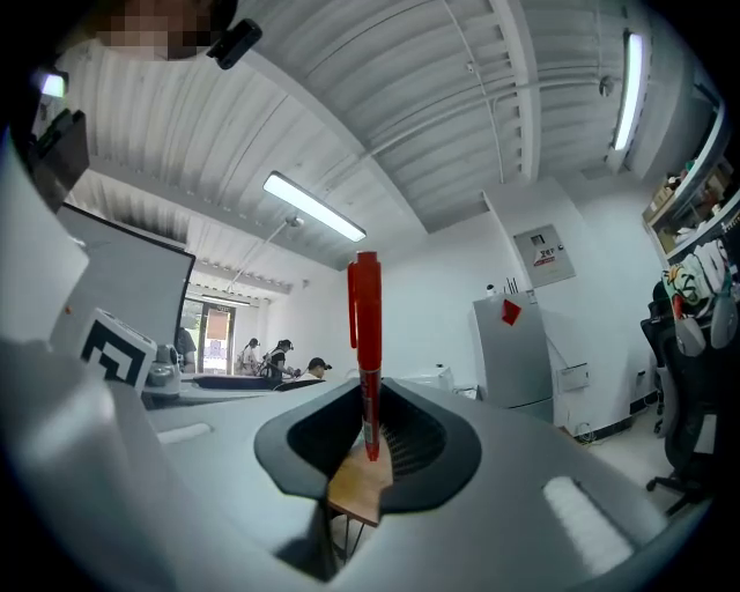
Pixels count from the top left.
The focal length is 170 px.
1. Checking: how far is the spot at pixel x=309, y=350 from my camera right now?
313.4 centimetres
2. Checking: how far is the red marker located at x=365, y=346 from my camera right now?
8.0 centimetres
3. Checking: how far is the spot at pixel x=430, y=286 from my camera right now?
204.7 centimetres
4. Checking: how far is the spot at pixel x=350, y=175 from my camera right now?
153.2 centimetres
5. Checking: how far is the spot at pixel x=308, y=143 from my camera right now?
116.6 centimetres
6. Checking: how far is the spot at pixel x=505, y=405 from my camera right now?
90.9 centimetres
